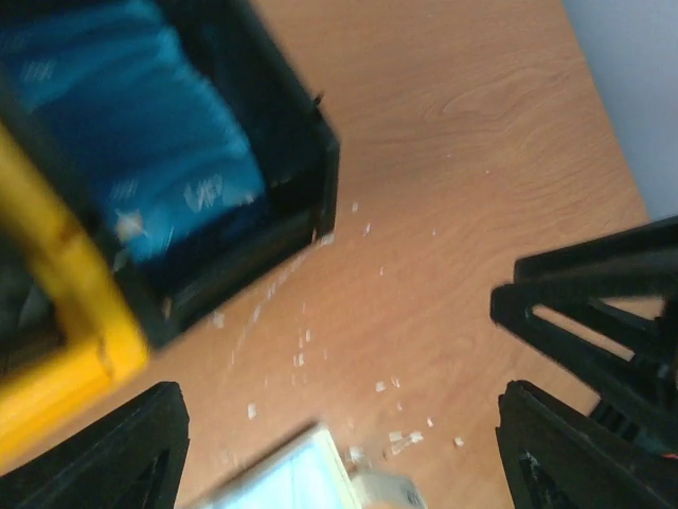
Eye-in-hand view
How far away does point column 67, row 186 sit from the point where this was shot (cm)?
14.0
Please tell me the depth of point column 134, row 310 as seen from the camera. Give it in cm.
16.1
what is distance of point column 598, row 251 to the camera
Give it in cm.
17.1
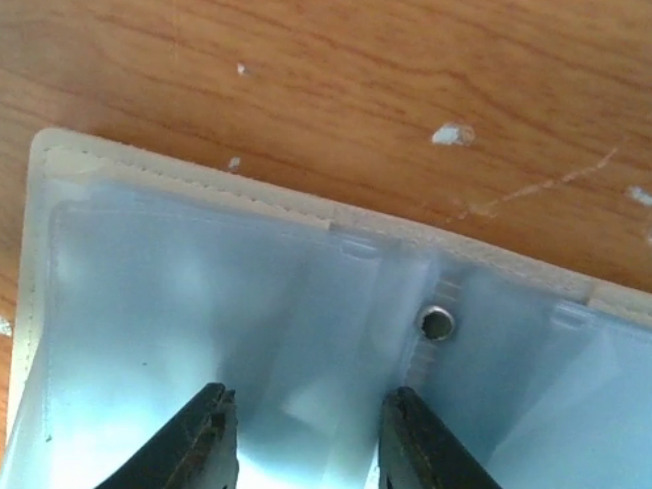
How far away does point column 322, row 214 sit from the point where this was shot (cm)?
9.2
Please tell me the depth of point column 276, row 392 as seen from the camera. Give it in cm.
10.1
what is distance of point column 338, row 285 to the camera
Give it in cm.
9.3
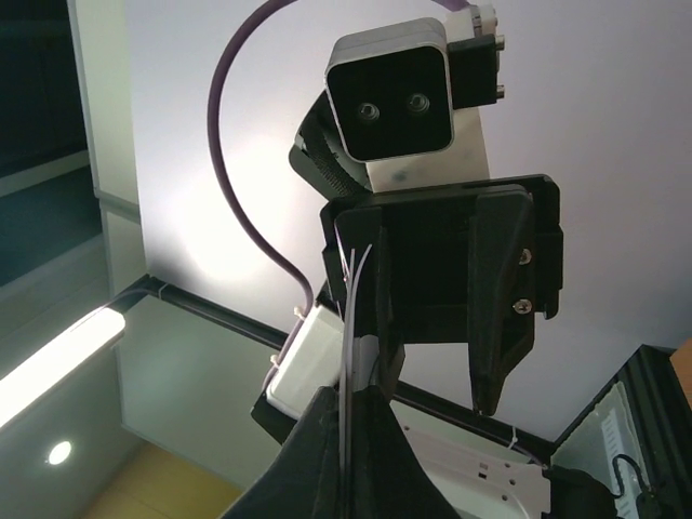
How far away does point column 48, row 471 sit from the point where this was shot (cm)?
238.6
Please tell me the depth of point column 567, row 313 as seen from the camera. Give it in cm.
65.6
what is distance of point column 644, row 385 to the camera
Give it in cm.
58.2
